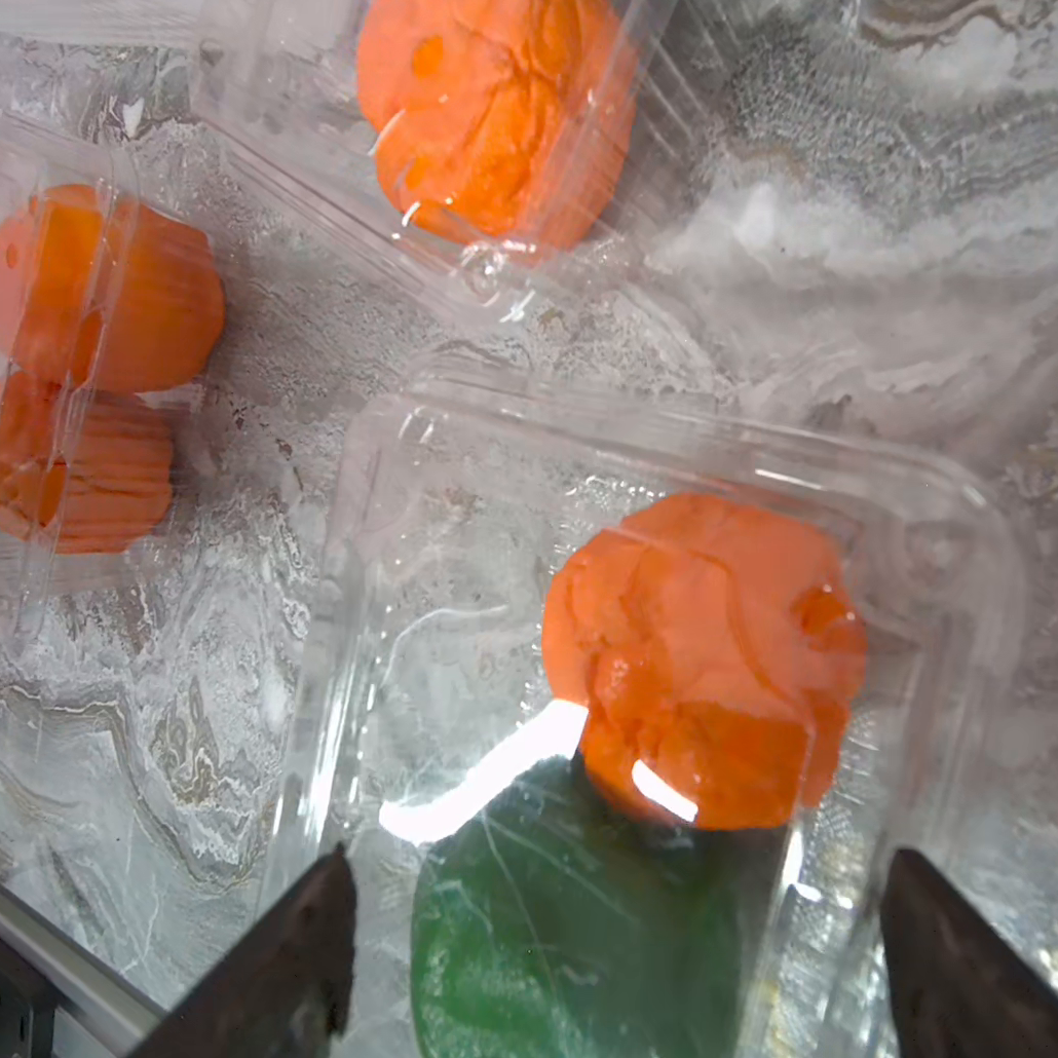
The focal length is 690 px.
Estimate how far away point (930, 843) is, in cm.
15.0
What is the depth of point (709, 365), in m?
0.182
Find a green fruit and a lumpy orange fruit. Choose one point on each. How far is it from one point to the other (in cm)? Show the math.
Green fruit: pixel (535, 919), depth ≈ 12.4 cm
Lumpy orange fruit: pixel (494, 46), depth ≈ 15.4 cm
Difference across the image ≈ 16.4 cm
Depth difference = 15.4 - 12.4 = 3.0 cm
Straight-line distance = √(difference across the image² + depth difference²) = √(16.4² + 3.0²) = 16.7 cm
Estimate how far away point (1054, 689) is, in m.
0.140
